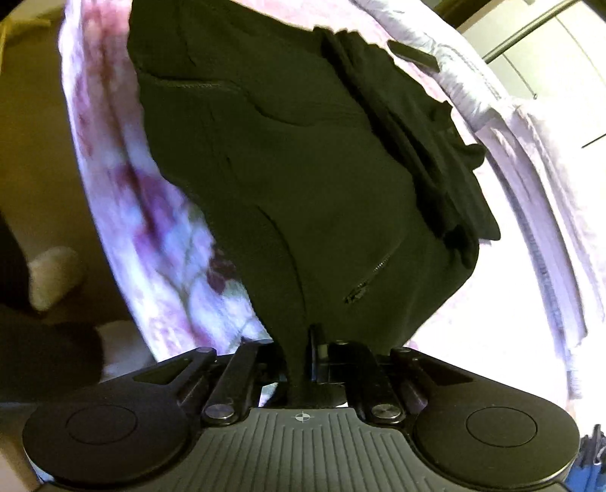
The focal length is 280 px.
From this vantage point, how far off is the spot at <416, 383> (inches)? 2.7
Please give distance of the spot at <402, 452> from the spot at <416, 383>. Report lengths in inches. 1.1
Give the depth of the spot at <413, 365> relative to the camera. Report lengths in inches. 3.1
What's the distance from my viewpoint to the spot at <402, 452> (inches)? 1.8
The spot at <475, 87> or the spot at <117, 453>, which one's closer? spot at <117, 453>
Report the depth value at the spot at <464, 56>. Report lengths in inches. 20.4
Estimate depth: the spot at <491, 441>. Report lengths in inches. 1.6
